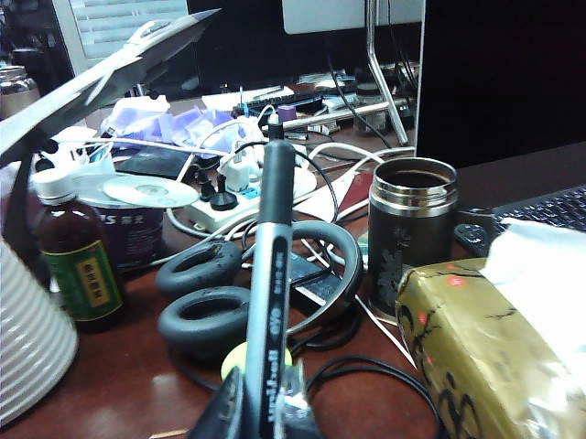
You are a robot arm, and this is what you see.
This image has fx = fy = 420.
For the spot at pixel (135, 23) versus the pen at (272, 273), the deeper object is the spot at pixel (135, 23).
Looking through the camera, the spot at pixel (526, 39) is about 16.2 in away.
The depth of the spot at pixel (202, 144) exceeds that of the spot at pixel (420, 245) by 15.9 in.
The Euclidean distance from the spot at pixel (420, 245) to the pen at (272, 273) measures 12.2 in.
